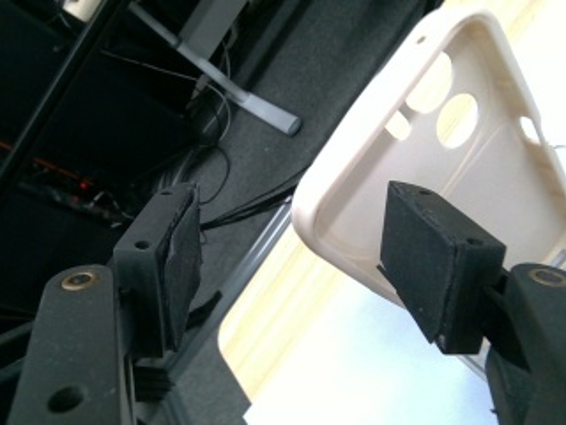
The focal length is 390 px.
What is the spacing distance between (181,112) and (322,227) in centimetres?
179.9

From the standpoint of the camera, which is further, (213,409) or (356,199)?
(213,409)

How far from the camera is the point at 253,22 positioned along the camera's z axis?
1.833 metres

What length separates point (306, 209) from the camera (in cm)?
10.8

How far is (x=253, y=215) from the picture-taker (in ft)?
4.380

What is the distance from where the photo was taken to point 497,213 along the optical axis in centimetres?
16.5

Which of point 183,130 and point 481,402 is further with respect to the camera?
point 183,130

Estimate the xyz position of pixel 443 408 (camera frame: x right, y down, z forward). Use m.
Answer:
(0.089, 0.109, 0.217)

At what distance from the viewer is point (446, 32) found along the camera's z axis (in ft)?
0.329

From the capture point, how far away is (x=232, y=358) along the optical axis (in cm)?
35.1

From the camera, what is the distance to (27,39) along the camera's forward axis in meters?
1.107

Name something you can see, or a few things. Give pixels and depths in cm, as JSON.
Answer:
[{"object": "phone case", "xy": [460, 140], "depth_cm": 13.8}]

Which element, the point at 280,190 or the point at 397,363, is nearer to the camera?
the point at 397,363

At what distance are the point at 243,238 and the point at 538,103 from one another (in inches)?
44.64

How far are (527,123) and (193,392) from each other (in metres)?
1.323

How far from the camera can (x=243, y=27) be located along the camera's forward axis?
6.173 ft

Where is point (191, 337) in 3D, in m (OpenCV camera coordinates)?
(-0.318, 0.434, 1.323)

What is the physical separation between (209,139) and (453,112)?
1472 millimetres
